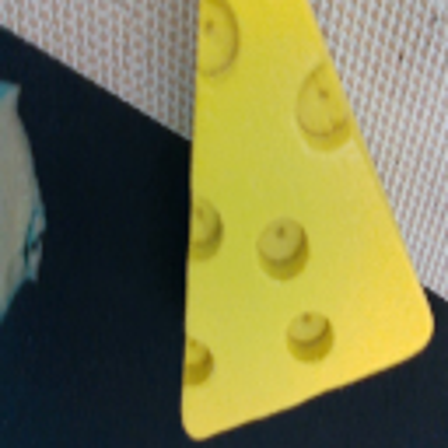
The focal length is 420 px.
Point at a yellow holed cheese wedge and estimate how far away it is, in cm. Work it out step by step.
Location: (306, 288)
Edge pixels: (193, 216), (392, 223)
Size in pixels = √((392 - 193)² + (223 - 216)²) = 199 px
True size ≈ 3.4 cm
Distance = focal length × true size / size in pixels = 420 × 3.4 / 199 = 7.2 cm
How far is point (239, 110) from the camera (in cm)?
6.6
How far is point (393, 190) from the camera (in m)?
0.098
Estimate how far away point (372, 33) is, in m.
0.085
